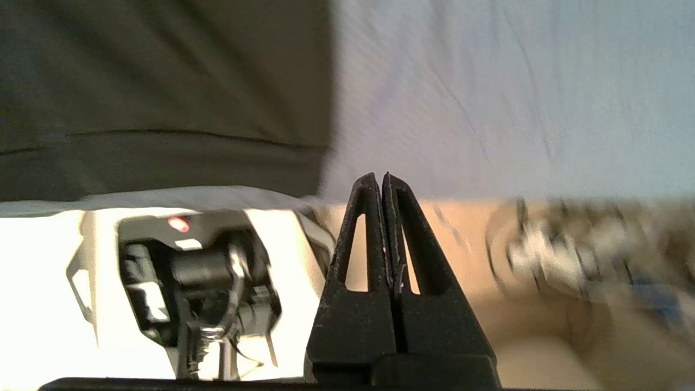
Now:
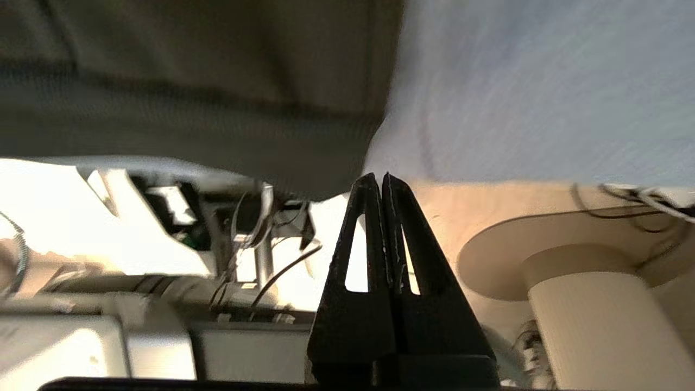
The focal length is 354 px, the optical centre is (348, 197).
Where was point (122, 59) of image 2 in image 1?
[228, 125]
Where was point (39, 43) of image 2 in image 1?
[195, 119]
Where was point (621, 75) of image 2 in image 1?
[421, 133]
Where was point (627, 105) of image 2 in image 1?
[429, 146]
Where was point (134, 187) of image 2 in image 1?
[118, 276]
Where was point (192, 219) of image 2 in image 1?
[165, 317]
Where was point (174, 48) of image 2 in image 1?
[251, 121]
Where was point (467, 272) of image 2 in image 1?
hidden
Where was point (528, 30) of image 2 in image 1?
[382, 115]
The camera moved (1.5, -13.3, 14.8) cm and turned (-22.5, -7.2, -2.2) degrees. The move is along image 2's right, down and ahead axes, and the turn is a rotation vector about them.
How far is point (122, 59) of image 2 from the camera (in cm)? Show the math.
Same point in image 1: (228, 125)
Lens distortion: small
With the camera's turn undone = (228, 125) rotated by (22.5, 7.2, 2.2) degrees = (266, -40)
Disparity in x = 266 − 122 = 144 px
Pixels from centre = 266 − 348 = -82 px
Depth = (focal length × move right − pixels from centre × move ahead) ÷ disparity = (354 × 1.5 − (-82) × 14.8) ÷ 144 = (531 − (-1213.6)) ÷ 144 = 1744.6 ÷ 144 = 12.1 cm
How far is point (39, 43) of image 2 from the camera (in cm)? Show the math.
Same point in image 1: (195, 119)
Lens distortion: small
With the camera's turn undone = (195, 119) rotated by (22.5, 7.2, 2.2) degrees = (229, -48)
Disparity in x = 229 − 39 = 190 px
Pixels from centre = 229 − 348 = -119 px
Depth = (focal length × move right − pixels from centre × move ahead) ÷ disparity = (354 × 1.5 − (-119) × 14.8) ÷ 190 = (531 − (-1761.2)) ÷ 190 = 2292.2 ÷ 190 = 12.1 cm
